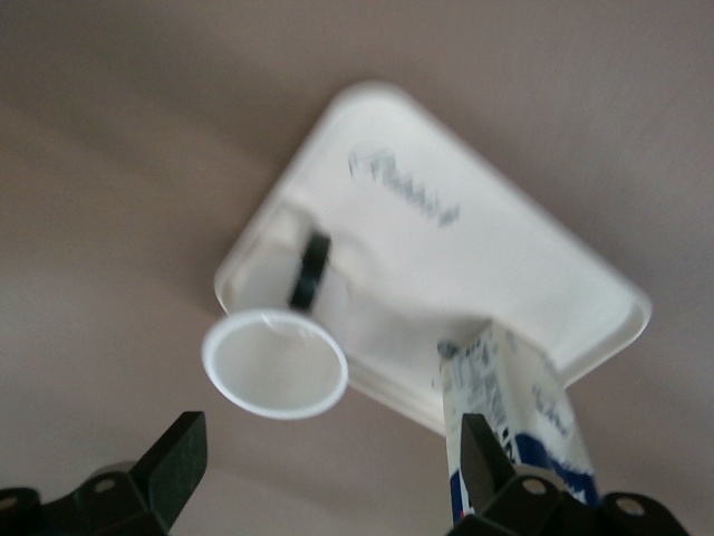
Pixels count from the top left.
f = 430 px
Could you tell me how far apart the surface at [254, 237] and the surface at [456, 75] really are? About 18.0 cm.
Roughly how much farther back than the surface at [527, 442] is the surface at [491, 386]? About 4.9 cm.
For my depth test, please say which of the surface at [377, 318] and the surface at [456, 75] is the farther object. The surface at [377, 318].
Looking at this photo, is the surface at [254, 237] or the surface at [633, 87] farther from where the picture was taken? The surface at [254, 237].
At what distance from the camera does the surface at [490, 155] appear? About 29.3 cm.
